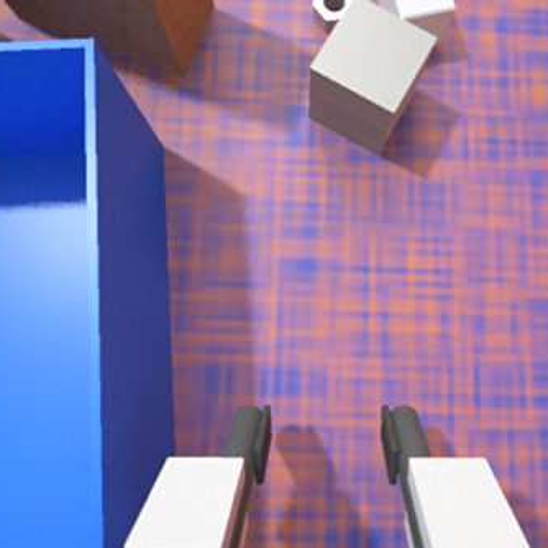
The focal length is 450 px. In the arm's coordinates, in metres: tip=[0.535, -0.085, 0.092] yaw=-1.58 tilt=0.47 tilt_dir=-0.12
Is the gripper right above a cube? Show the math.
Cube: pixel (366, 74)
Where the gripper would land: (322, 411)
Error right in the picture: about 0.015 m
Error up in the picture: about 0.126 m
Picture right, in the arm's axes = (cos(yaw), sin(yaw)) = (cos(-1.58), sin(-1.58)) = (-0.009, -1.000)
Picture up, in the arm's axes = (-sin(yaw), cos(yaw)) = (1.000, -0.009)
Move = error right * picture right + error up * picture up = 0.015 * (-0.009, -1.000) + 0.126 * (1.000, -0.009) = (0.126, -0.016) m
Target = tip + move = (0.535, -0.085) + (0.126, -0.016) = (0.661, -0.101) m
Distance to move = sqrt(0.126^2 + (-0.016)^2) = 0.127 m
Lined up (within 0.02 m)? 0.127 >= 0.02, so no
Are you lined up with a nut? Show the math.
Nut: pixel (328, 18)
Where the gripper would land: (322, 411)
Error right in the picture: about 0.002 m
Error up in the picture: about 0.170 m
Picture right, in the arm's axes = (cos(yaw), sin(yaw)) = (cos(-1.58), sin(-1.58)) = (-0.009, -1.000)
Picture up, in the arm's axes = (-sin(yaw), cos(yaw)) = (1.000, -0.009)
Move = error right * picture right + error up * picture up = 0.002 * (-0.009, -1.000) + 0.170 * (1.000, -0.009) = (0.170, -0.004) m
Target = tip + move = (0.535, -0.085) + (0.170, -0.004) = (0.705, -0.089) m
Distance to move = sqrt(0.170^2 + (-0.004)^2) = 0.170 m
Lined up (within 0.02 m)? 0.170 >= 0.02, so no
